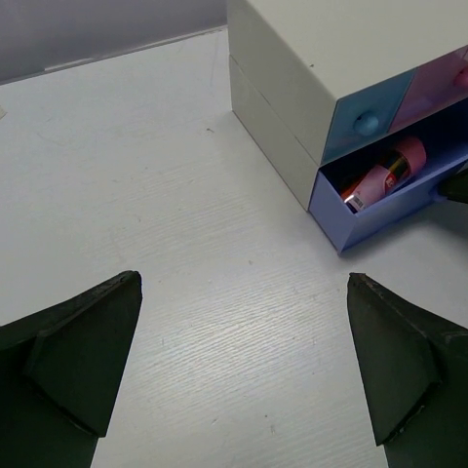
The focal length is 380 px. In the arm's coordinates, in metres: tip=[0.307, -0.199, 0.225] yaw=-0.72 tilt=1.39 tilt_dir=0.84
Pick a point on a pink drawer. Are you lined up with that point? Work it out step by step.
Pink drawer: pixel (458, 79)
Going straight down, the gripper lands at: (239, 373)
Gap right in the picture ≈ 0.186 m
Gap up in the picture ≈ 0.226 m
Picture right, in the arm's axes = (cos(yaw), sin(yaw)) = (cos(-0.72), sin(-0.72)) = (0.752, -0.659)
Picture up, in the arm's axes = (-sin(yaw), cos(yaw)) = (0.659, 0.752)
Move = gap right × picture right + gap up × picture up = 0.186 × (0.752, -0.659) + 0.226 × (0.659, 0.752) = (0.289, 0.047) m
Goal = tip + move = (0.307, -0.199) + (0.289, 0.047) = (0.596, -0.152) m
Distance to move = √(0.289² + 0.047²) = 0.293 m
Lined up (within 0.02 m)? 0.293 ≥ 0.02, so no
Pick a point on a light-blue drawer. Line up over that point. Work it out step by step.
Light-blue drawer: pixel (370, 108)
Going straight down, the gripper lands at: (239, 373)
Gap right in the picture ≈ 0.099 m
Gap up in the picture ≈ 0.178 m
Picture right, in the arm's axes = (cos(yaw), sin(yaw)) = (cos(-0.72), sin(-0.72)) = (0.752, -0.659)
Picture up, in the arm's axes = (-sin(yaw), cos(yaw)) = (0.659, 0.752)
Move = gap right × picture right + gap up × picture up = 0.099 × (0.752, -0.659) + 0.178 × (0.659, 0.752) = (0.192, 0.069) m
Goal = tip + move = (0.307, -0.199) + (0.192, 0.069) = (0.499, -0.130) m
Distance to move = √(0.192² + 0.069²) = 0.204 m
Lined up before the move (within 0.02 m)? 0.204 ≥ 0.02, so no
